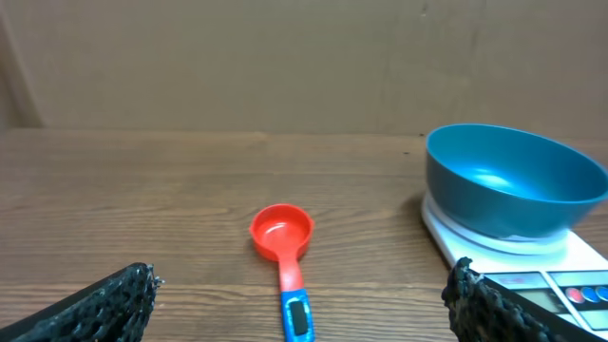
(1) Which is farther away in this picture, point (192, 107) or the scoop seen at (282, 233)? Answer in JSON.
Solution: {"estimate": "point (192, 107)"}
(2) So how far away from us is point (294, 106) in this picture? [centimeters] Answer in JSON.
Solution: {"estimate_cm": 59.1}
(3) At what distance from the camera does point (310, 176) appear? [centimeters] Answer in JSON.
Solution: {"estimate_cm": 47.0}
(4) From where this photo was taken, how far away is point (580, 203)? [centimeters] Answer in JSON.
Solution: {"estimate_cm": 25.1}
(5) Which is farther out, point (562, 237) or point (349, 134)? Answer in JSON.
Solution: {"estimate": "point (349, 134)"}
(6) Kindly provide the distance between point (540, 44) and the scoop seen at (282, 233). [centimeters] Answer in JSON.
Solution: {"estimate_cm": 57.7}
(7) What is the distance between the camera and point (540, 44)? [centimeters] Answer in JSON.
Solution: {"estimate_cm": 54.9}
